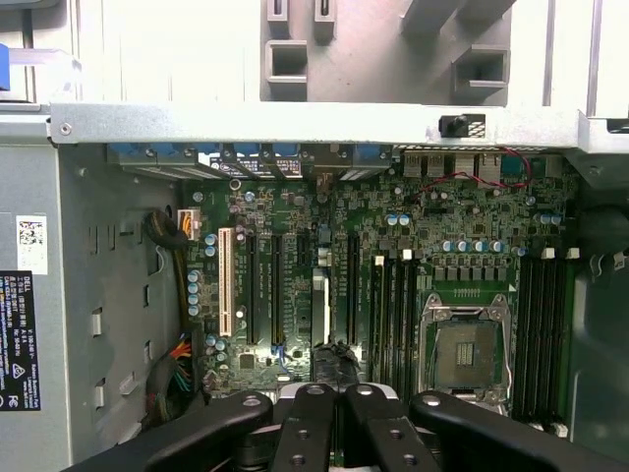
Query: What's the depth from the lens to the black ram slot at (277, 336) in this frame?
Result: about 31.8 cm
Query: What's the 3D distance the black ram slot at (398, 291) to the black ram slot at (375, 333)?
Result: about 4.0 cm
